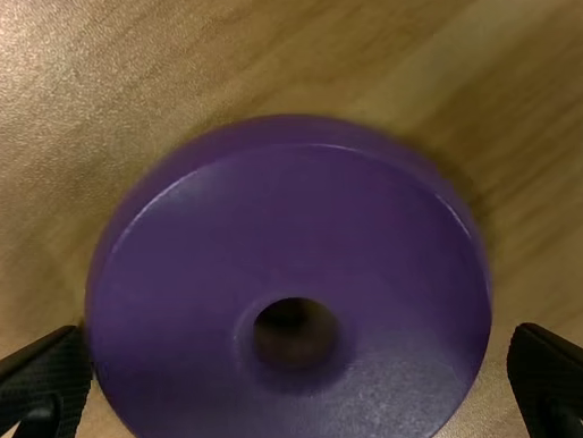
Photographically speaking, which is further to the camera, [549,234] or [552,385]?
[549,234]

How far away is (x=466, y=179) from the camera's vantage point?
94 millimetres

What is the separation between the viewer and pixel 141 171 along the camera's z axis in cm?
8.8

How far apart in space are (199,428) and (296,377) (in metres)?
0.021

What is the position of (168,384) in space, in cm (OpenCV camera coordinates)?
(-2.3, 3.0, 8.3)

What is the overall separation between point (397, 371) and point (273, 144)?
4.9cm

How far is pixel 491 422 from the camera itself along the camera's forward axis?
0.381 ft

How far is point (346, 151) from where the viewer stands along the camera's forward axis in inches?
2.87

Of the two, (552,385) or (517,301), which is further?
(517,301)

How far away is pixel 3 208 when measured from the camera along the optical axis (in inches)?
3.47

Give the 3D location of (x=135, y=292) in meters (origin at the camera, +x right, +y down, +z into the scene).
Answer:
(-0.027, 0.013, 0.078)

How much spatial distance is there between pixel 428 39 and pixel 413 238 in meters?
0.039

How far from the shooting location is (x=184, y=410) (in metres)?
0.085

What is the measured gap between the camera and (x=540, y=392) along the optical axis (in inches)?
2.85

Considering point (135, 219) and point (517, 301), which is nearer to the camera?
point (135, 219)

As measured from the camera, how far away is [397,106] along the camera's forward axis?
8.7 cm
